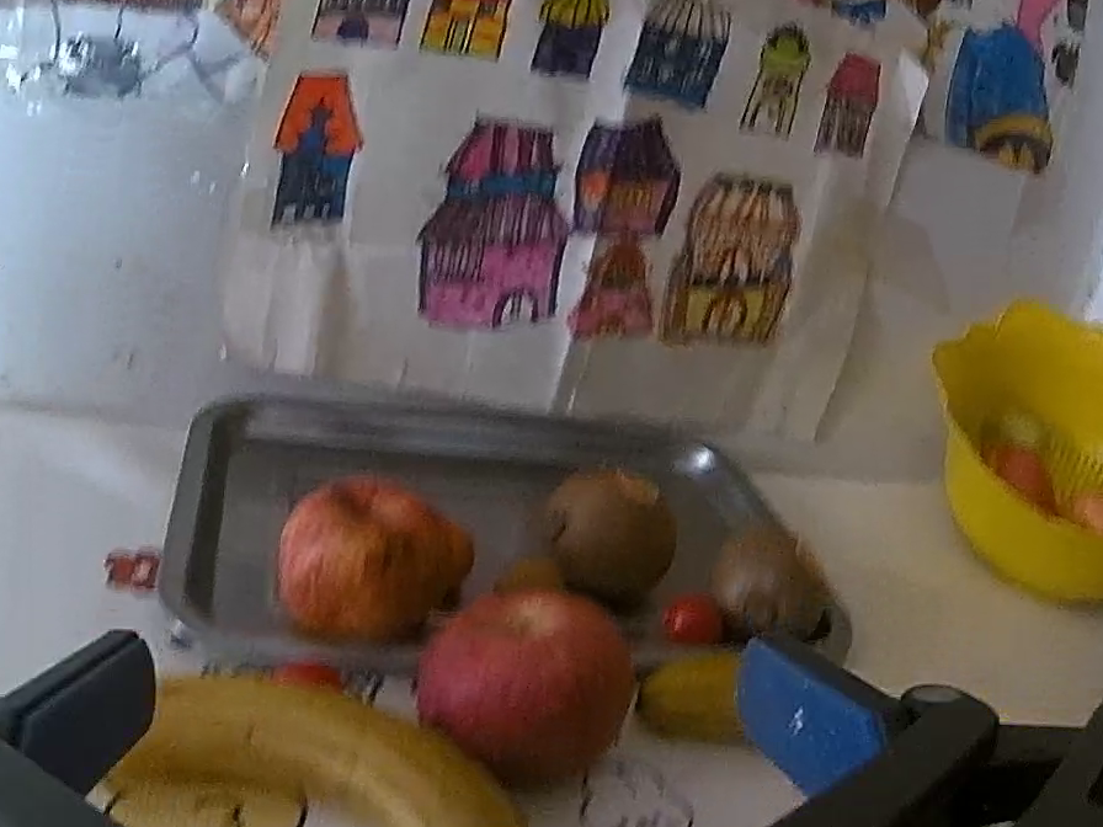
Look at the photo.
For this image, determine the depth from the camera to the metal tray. about 19.7 in
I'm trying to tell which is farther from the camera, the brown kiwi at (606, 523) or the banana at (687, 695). the brown kiwi
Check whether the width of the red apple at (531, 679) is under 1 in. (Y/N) N
